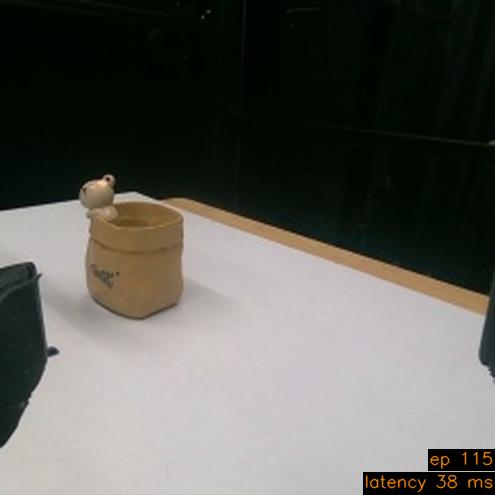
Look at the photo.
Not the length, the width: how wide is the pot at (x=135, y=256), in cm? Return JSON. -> {"result_cm": 7.9}
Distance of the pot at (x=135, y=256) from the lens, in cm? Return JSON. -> {"result_cm": 34.0}
